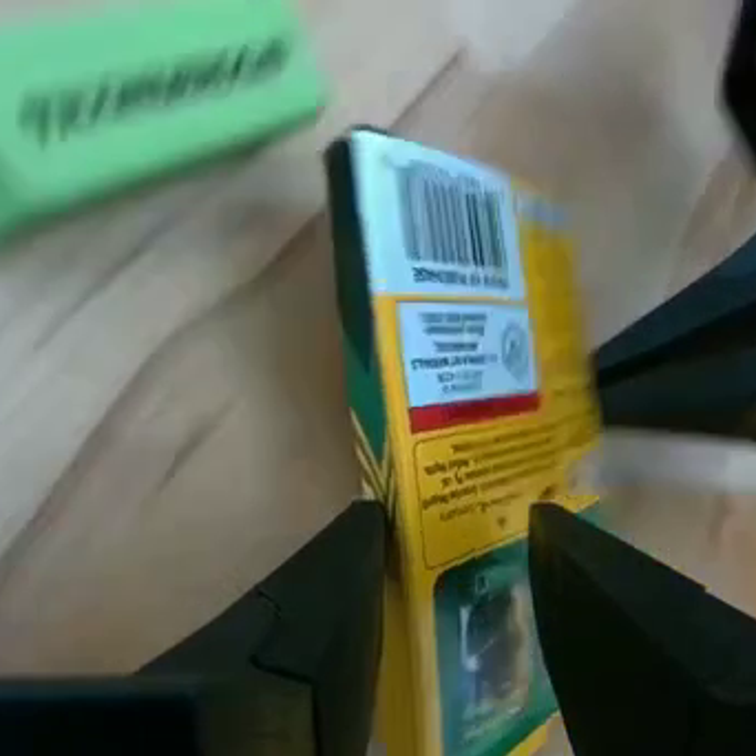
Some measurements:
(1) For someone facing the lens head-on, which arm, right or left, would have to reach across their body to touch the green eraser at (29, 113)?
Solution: Left
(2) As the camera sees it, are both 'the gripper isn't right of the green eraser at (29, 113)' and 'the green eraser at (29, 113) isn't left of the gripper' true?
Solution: No
